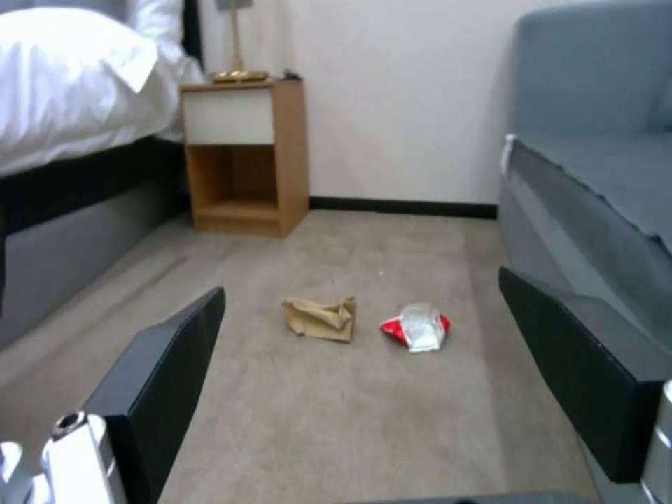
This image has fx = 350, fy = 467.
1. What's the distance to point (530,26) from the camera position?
I'd say 111.0 centimeters.
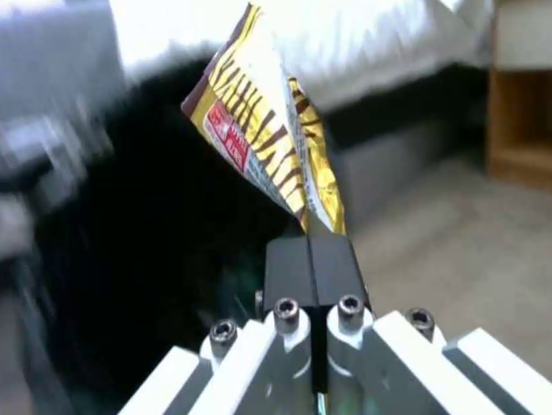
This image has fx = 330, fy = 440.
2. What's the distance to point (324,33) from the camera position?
I'd say 74.2 centimeters.
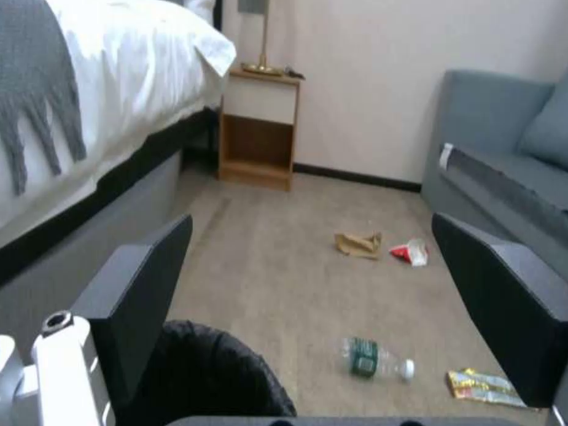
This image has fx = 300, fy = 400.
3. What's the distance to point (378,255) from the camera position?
I'd say 120.4 centimeters.
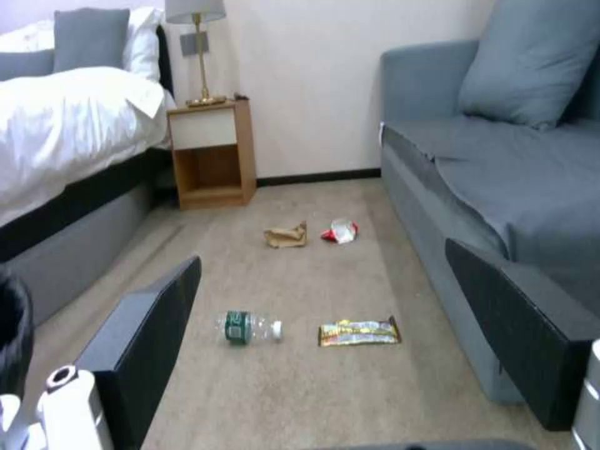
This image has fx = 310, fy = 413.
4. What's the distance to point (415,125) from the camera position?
I'd say 132.9 centimeters.
